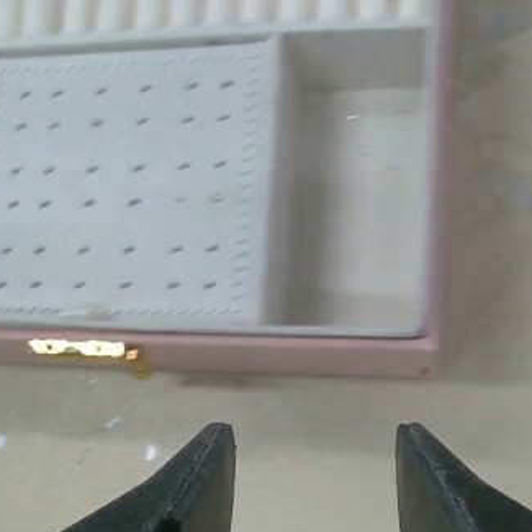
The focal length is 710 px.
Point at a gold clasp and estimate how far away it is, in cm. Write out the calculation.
Location: (102, 352)
Endpoints: (34, 339), (146, 364)
Span in pixels = sqrt((146 - 34)**2 + (364 - 339)**2) = 115 px
Real span ~ 3.6 cm
Depth = focal length * real span / span in pixels = 710 * 3.6 / 115 = 22.2 cm
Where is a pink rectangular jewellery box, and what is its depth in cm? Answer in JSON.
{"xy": [117, 156], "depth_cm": 23.7}
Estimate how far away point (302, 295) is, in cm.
25.0
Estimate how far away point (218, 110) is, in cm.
23.3
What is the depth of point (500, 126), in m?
0.292
